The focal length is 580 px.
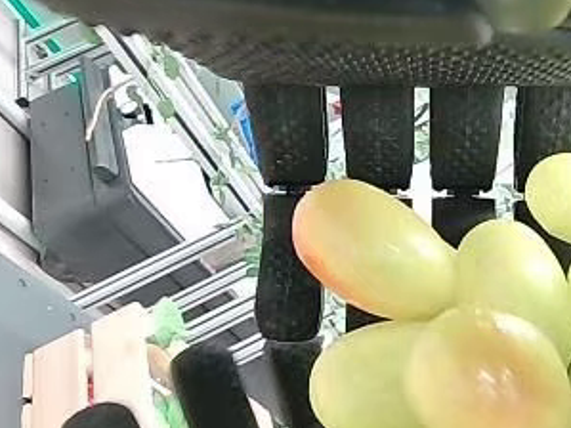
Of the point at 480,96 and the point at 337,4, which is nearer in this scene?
the point at 337,4

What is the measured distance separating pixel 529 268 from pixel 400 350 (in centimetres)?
2.5

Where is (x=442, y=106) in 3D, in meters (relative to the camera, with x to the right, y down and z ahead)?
(0.031, -0.022, 0.115)

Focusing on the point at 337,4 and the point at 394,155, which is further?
the point at 394,155

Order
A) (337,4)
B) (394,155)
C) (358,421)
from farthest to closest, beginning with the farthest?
(394,155), (358,421), (337,4)

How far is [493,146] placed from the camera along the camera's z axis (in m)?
0.119

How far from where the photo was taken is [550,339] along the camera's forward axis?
3.31 inches

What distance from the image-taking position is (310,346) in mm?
145

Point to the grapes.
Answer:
(499, 413)

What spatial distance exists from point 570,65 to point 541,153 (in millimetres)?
42

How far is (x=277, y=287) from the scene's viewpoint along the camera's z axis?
0.130 meters

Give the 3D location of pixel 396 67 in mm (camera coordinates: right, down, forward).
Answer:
(17, -22, 87)

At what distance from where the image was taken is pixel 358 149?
0.429 feet

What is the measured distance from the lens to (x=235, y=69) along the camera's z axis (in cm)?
9.1

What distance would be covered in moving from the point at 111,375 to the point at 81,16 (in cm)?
62.8

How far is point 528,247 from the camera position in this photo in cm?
9.0

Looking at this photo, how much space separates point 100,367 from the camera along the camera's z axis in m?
0.658
